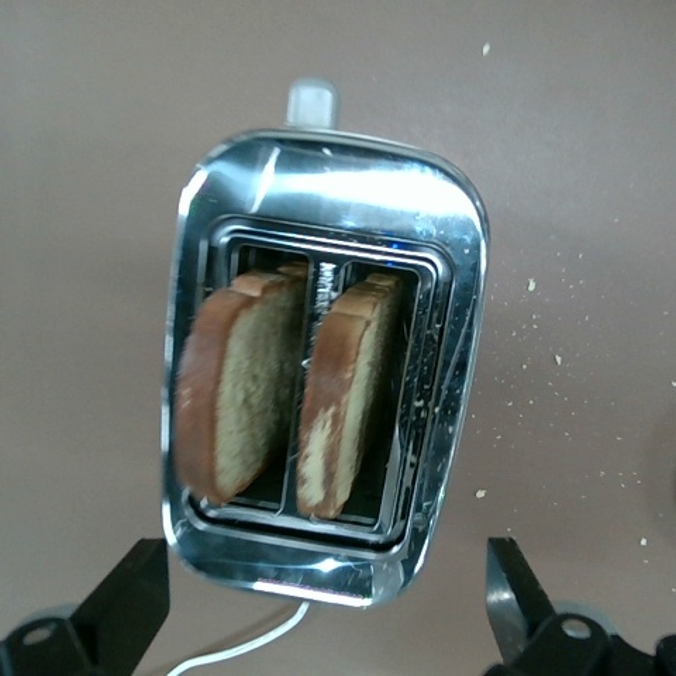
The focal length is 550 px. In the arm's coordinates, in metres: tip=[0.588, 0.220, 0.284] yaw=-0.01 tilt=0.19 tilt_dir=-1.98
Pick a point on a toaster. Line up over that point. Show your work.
Toaster: at (444, 210)
Spot straight below the gripper: (352, 442)
Error right in the picture ≈ 0.040 m
Error up in the picture ≈ 0.096 m
Picture right, in the arm's axes = (cos(yaw), sin(yaw)) = (cos(-0.01), sin(-0.01)) = (1.000, -0.010)
Picture up, in the arm's axes = (-sin(yaw), cos(yaw)) = (0.010, 1.000)
Move = error right × picture right + error up × picture up = 0.040 × (1.000, -0.010) + 0.096 × (0.010, 1.000) = (0.041, 0.096) m
Target = tip + move = (0.588, 0.220) + (0.041, 0.096) = (0.629, 0.316) m
Distance to move = √(0.041² + 0.096²) = 0.104 m
Lined up to begin with (within 0.02 m)? 0.104 ≥ 0.02, so no
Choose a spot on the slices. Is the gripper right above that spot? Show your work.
Slices: at (247, 382)
Spot straight below the gripper: (352, 442)
Error right in the picture ≈ -0.050 m
Error up in the picture ≈ 0.021 m
Picture right, in the arm's axes = (cos(yaw), sin(yaw)) = (cos(-0.01), sin(-0.01)) = (1.000, -0.010)
Picture up, in the arm's axes = (-sin(yaw), cos(yaw)) = (0.010, 1.000)
Move = error right × picture right + error up × picture up = -0.050 × (1.000, -0.010) + 0.021 × (0.010, 1.000) = (-0.050, 0.022) m
Target = tip + move = (0.588, 0.220) + (-0.050, 0.022) = (0.538, 0.242) m
Distance to move = √((-0.050)² + 0.022²) = 0.055 m
Lined up (within 0.02 m)? 0.055 ≥ 0.02, so no
